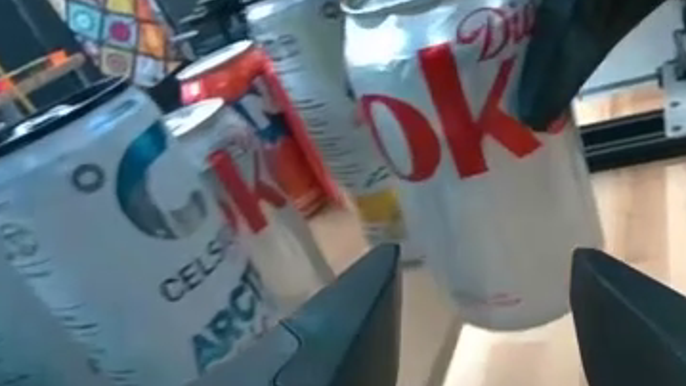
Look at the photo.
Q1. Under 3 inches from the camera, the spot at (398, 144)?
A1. No

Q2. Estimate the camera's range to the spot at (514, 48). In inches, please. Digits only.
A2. 6.4

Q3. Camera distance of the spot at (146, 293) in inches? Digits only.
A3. 7.2

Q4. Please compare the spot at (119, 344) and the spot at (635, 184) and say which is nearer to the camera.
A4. spot at (119, 344)

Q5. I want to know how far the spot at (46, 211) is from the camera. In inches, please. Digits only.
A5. 6.7

